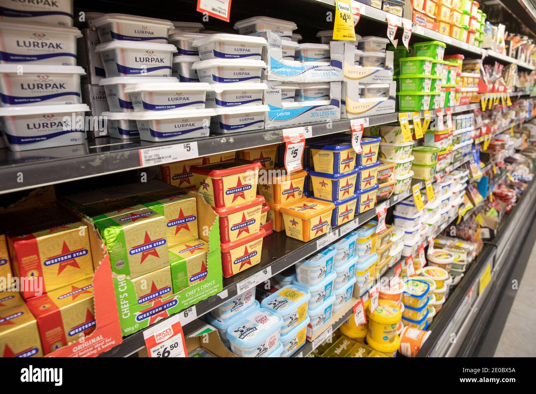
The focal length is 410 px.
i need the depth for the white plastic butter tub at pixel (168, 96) 65.5 cm
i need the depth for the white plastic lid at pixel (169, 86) 64.2 cm
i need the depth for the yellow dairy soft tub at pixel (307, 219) 95.6 cm
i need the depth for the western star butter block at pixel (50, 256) 59.9 cm
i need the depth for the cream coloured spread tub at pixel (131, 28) 66.0 cm
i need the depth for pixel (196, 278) 71.3 cm
